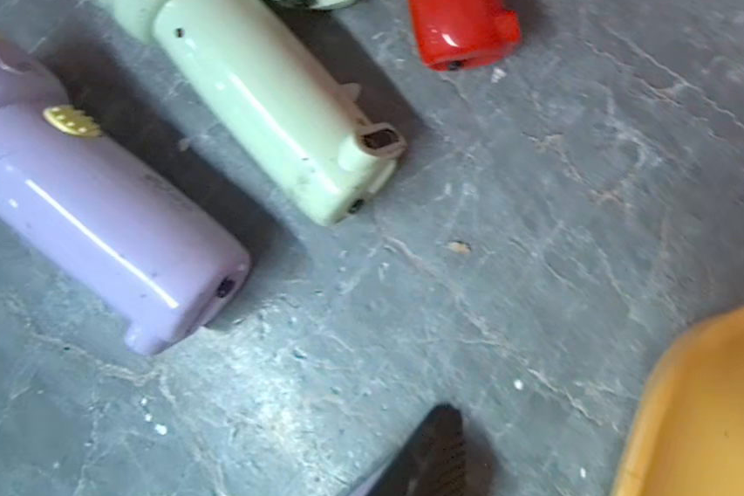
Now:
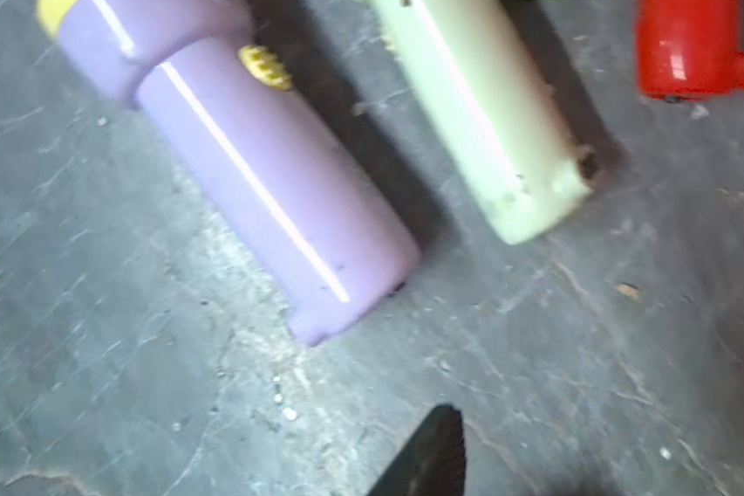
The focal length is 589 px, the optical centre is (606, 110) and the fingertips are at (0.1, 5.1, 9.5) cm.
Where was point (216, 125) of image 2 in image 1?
[26, 179]
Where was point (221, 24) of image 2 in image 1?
[21, 93]
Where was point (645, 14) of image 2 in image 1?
out of view
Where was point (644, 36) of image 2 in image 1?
[415, 16]
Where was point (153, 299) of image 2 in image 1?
[19, 355]
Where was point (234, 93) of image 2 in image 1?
[39, 148]
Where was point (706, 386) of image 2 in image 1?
[546, 315]
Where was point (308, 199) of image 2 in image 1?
[119, 223]
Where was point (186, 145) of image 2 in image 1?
[1, 203]
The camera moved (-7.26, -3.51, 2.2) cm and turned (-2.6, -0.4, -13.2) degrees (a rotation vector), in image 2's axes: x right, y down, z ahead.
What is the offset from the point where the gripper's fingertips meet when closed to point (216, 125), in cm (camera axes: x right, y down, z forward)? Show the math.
In image 1: (26, 179)
Lens distortion: small
Corrected for the turn = (26, 179) rotated by (2.6, 0.4, 13.2) degrees = (36, 19)
Disparity in x = 36 - 216 = -180 px
Pixels from centre = 36 - 606 = -570 px
Depth = (focal length * move right - pixels from centre * move ahead) / disparity = (589 * (-7.26) - (-570) * 2.2) / (-180) = (-4276.14 - (-1254)) / (-180) = -3022.14 / (-180) = 16.8 cm
Right of the camera = (x - centre x) * depth / focal length = (216 - 606) * 16.8 / 589 = -11.1 cm
Down from the camera = (y - centre y) * depth / focal length = (125 - 110) * 16.8 / 589 = 0.4 cm
From the fingertips = (right, down, depth) - fingertips = (-11.1, 0.4, 16.8) - (0.1, 5.1, 9.5) = (-11.2, -4.7, 7.3) cm
Between the fingers? no
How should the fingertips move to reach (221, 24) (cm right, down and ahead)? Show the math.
In image 1: (21, 93)
Lens distortion: small
Corrected for the turn = (21, 93) rotated by (2.6, 0.4, 13.2) degrees = (47, -66)
Disparity in x = 47 - 221 = -174 px
Pixels from centre = 47 - 606 = -559 px
Depth = (focal length * move right - pixels from centre * move ahead) / disparity = (589 * (-7.26) - (-559) * 2.2) / (-174) = (-4276.14 - (-1229.8)) / (-174) = -3046.34 / (-174) = 17.5 cm
Right of the camera ~ -11.5 cm
Down from the camera ~ -2.4 cm
From the fingertips = (right, down, depth) - fingertips = (-11.5, -2.4, 17.5) - (0.1, 5.1, 9.5) = (-11.6, -7.5, 8.0) cm
Between the fingers? no
